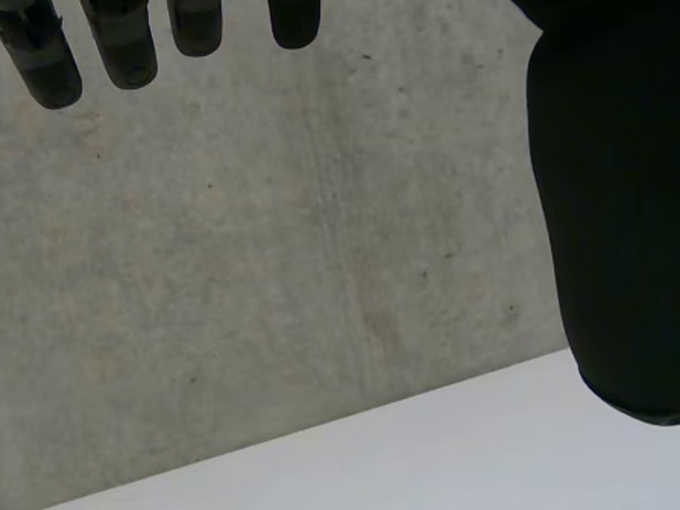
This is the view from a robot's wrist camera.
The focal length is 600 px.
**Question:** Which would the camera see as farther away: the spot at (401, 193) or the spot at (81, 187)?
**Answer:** The spot at (401, 193).

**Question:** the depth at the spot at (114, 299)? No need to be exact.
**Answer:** 66 cm.

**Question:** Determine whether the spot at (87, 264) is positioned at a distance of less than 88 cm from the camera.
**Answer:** Yes.

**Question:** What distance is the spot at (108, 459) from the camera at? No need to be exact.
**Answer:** 68 cm.

